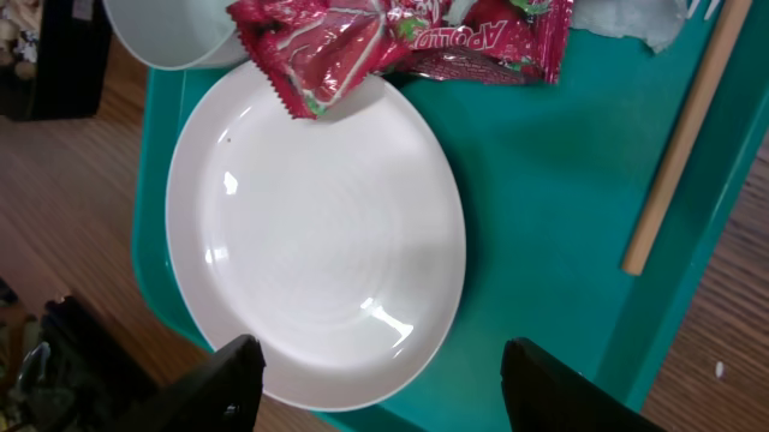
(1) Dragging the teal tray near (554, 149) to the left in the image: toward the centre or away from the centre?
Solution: toward the centre
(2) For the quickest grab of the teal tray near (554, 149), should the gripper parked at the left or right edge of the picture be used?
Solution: right
